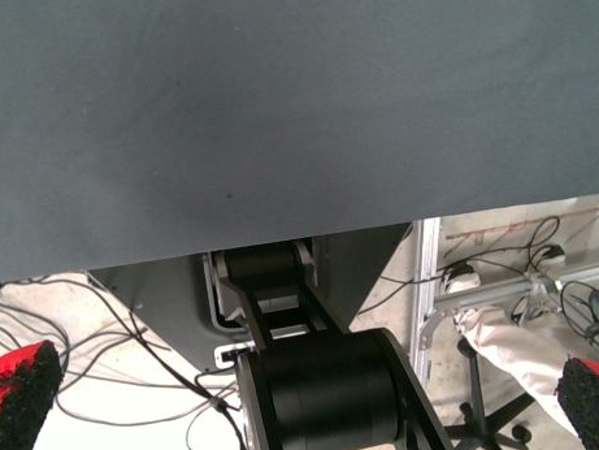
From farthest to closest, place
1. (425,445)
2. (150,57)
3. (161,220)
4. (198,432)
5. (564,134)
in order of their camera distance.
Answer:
1. (198,432)
2. (425,445)
3. (564,134)
4. (161,220)
5. (150,57)

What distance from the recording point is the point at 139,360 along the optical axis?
1308 millimetres

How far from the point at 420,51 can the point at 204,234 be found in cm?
11.7

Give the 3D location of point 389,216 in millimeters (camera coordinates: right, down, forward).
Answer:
(42, -4, 243)

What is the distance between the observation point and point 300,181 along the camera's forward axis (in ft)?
0.726

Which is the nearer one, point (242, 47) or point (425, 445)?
point (242, 47)

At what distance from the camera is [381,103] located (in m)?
0.216

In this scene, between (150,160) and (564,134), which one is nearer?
(150,160)

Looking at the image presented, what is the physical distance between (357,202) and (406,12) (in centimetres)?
8.0

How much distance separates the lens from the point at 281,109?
205 mm

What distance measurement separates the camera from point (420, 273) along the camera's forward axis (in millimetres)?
1408

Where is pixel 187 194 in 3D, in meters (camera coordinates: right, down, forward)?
(-0.047, -0.013, 0.210)

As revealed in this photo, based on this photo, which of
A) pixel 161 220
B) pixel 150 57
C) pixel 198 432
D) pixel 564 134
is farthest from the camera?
pixel 198 432

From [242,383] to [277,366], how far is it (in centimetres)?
4.0

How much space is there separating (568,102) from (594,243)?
4.938 ft

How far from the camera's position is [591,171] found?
0.865 ft

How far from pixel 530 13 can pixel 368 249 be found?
0.771 metres

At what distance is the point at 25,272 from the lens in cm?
20.5

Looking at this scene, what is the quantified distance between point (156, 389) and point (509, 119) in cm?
133.2

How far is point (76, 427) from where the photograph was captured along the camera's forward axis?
1362 millimetres

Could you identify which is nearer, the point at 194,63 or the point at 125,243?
the point at 194,63

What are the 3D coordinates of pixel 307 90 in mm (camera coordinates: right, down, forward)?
(3, -53, 204)

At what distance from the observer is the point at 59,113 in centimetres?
18.2
